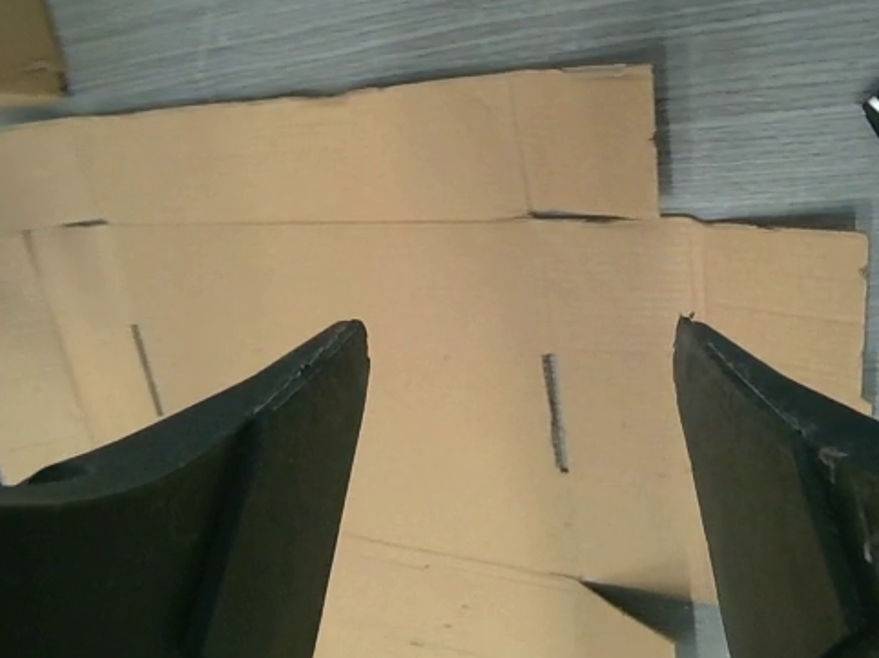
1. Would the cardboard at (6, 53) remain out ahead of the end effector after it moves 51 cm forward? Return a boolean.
False
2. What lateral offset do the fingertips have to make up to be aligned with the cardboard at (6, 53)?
Left 24.6 cm.
